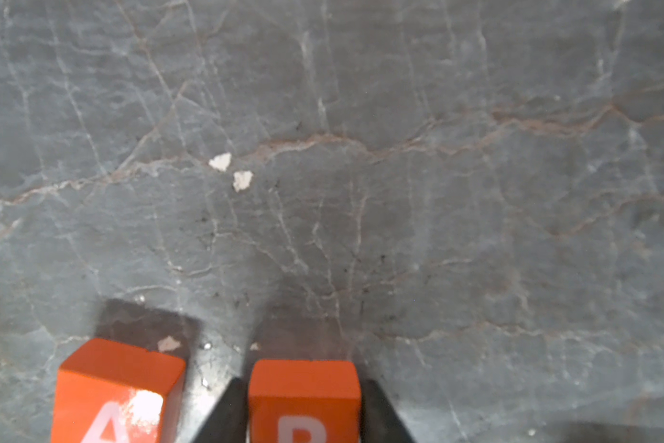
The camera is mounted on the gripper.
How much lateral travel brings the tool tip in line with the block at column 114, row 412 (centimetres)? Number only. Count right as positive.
-5.1
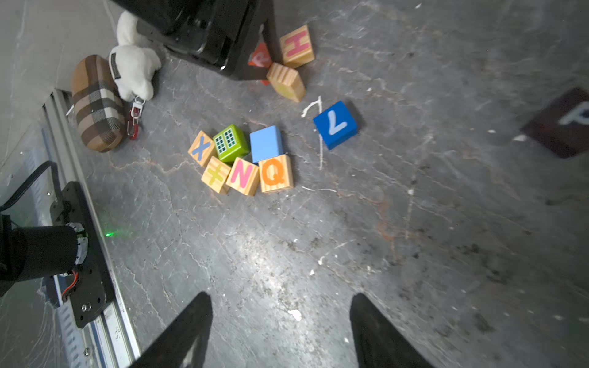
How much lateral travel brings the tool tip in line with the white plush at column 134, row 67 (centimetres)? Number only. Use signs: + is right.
-20.0
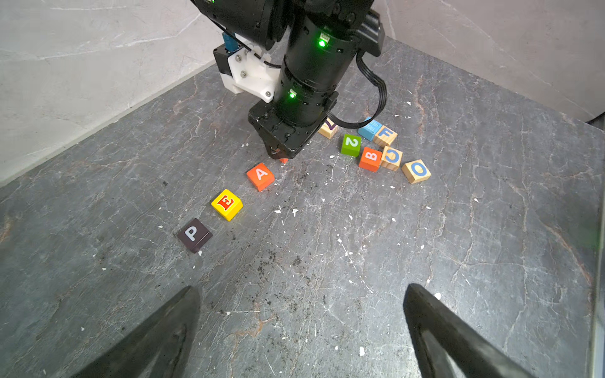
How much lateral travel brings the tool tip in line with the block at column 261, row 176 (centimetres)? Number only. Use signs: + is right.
-6.0
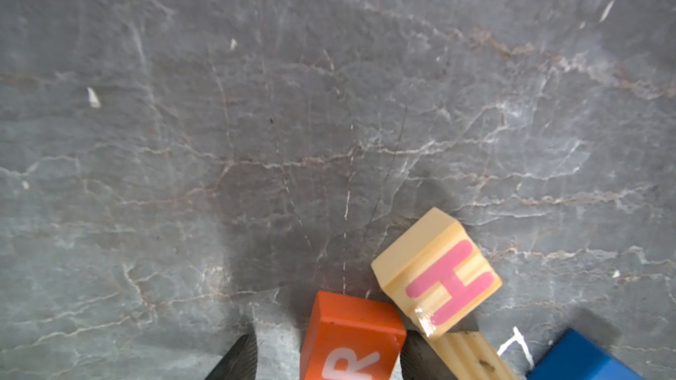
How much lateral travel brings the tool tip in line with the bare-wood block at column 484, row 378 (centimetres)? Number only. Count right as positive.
5.2
